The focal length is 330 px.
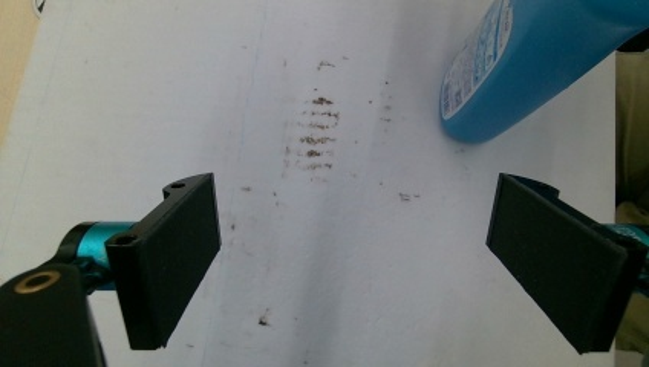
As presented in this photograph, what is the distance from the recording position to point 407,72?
10.97 inches

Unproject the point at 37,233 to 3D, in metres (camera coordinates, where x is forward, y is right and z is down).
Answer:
(0.266, -0.231, 0.040)

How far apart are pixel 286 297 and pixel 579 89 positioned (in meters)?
0.291

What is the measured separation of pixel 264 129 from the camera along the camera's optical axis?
0.274m

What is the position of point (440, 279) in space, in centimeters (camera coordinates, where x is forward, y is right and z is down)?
(25.0, 8.7, 7.2)

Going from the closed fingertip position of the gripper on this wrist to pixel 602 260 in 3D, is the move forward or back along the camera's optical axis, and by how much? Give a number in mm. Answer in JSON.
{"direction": "back", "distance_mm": 49}

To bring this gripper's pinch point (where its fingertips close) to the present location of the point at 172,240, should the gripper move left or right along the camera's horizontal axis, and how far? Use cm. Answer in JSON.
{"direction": "left", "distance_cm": 4.5}

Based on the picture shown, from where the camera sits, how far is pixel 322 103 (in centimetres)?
27.6

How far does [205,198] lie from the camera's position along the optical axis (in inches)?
3.78

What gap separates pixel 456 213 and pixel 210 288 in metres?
0.199

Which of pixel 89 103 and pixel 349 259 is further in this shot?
pixel 89 103

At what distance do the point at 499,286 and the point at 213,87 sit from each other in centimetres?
27.8

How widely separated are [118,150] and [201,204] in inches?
9.04

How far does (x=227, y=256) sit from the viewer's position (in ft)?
0.845

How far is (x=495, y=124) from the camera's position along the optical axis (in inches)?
8.81

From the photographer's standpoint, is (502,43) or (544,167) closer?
(502,43)

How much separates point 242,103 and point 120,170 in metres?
0.115

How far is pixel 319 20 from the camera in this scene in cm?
28.9

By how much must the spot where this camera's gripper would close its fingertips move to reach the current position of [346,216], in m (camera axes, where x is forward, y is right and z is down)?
(0.146, 0.008, 0.018)

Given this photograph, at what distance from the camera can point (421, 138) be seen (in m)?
0.269

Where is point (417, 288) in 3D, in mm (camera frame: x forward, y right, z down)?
(249, 70, 79)

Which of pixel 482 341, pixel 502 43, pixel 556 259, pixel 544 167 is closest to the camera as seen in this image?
pixel 556 259

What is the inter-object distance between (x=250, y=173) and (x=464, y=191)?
0.171 meters

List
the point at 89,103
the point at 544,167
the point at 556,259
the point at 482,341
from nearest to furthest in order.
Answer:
the point at 556,259, the point at 482,341, the point at 544,167, the point at 89,103

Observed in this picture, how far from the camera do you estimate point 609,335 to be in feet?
0.219

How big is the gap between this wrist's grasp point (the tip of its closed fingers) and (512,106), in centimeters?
14.2

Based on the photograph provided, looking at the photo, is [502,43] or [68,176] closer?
[502,43]
